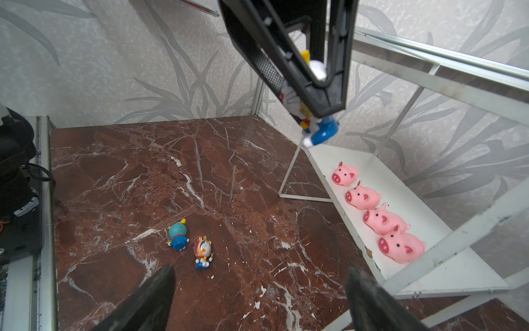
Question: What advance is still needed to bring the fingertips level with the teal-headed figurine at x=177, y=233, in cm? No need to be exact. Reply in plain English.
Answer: Along where the gripper points, the separation between its tips and the teal-headed figurine at x=177, y=233 is 18cm.

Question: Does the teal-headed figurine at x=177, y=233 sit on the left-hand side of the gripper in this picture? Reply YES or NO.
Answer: YES

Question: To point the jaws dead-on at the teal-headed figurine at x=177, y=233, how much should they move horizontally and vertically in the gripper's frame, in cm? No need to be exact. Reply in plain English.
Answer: To line the gripper up with the teal-headed figurine at x=177, y=233 in its own frame, it should move 14cm left and 16cm down.

